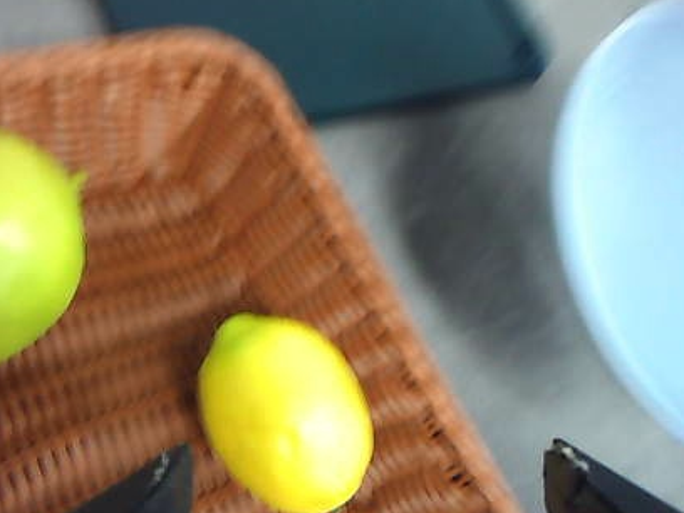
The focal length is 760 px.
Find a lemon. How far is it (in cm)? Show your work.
Location: (287, 416)
Endpoints: (200, 415), (371, 415)
Span in pixels = 371 - 200 = 171 px
Real span ≈ 6.3 cm
Distance = focal length × real span / span in pixels = 760 × 6.3 / 171 = 28.0 cm
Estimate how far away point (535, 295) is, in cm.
42.3
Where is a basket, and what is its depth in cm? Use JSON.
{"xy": [443, 466], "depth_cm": 29.7}
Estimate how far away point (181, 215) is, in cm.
33.7
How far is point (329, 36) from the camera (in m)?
0.425
